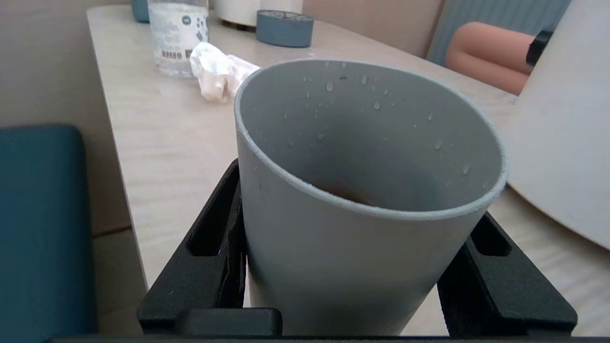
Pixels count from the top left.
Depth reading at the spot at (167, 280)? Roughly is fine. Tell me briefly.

7 centimeters from the camera.

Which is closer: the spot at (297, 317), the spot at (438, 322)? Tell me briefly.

That's the spot at (297, 317).

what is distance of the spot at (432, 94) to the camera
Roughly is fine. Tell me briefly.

Maybe 9 centimeters.

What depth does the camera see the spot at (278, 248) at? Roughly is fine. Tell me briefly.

That's 7 centimeters.

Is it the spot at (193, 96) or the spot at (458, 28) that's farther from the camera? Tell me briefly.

The spot at (458, 28) sits farther back.

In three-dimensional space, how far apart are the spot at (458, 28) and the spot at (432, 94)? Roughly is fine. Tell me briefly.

roughly 150 centimeters

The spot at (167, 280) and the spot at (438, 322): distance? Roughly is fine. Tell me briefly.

Roughly 15 centimeters in a straight line.

